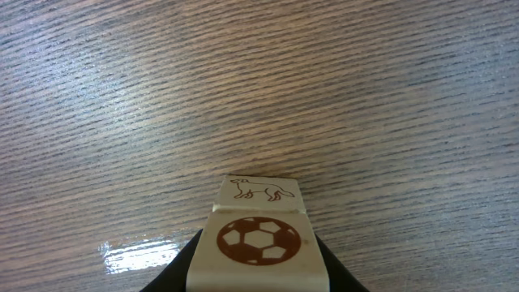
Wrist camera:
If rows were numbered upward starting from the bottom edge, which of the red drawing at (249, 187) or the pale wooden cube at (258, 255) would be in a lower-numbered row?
the pale wooden cube
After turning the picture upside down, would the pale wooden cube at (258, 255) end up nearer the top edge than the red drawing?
yes
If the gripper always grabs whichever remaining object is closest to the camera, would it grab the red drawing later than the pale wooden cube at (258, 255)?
yes
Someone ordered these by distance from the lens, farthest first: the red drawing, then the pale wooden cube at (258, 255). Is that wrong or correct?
correct
